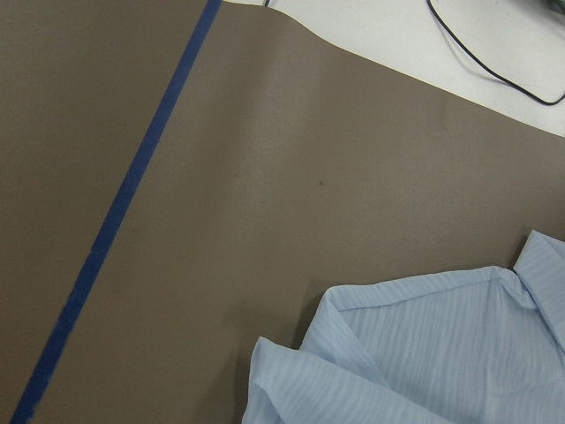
(1) Check: the point at 347,315 nearer than 50 centimeters to camera? Return a boolean.
Solution: True
(2) Give me the depth of the point at 192,177.
Solution: 27.4 centimeters.
(3) farther from camera: the point at 104,346 or the point at 169,16?
Solution: The point at 169,16.
